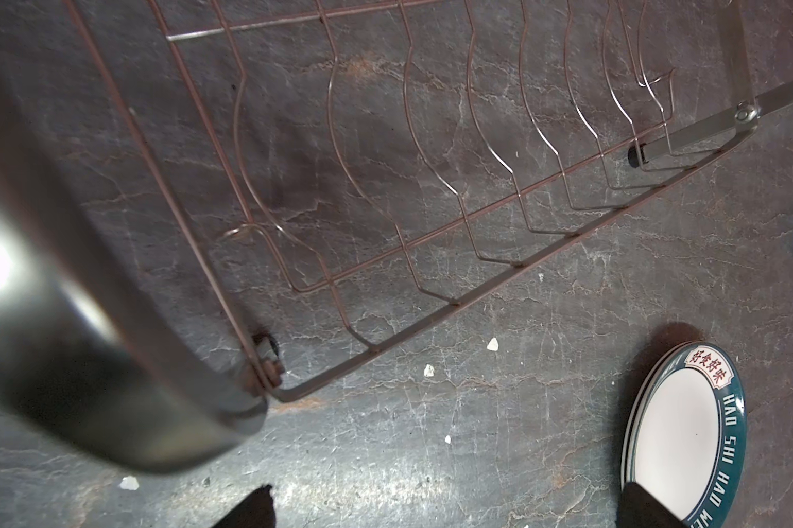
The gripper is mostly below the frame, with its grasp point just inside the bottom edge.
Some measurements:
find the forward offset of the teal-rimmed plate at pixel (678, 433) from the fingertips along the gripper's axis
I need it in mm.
172
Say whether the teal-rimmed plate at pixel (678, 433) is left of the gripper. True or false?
False.
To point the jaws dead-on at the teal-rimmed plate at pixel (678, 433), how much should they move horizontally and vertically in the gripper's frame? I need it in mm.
right 216; down 152
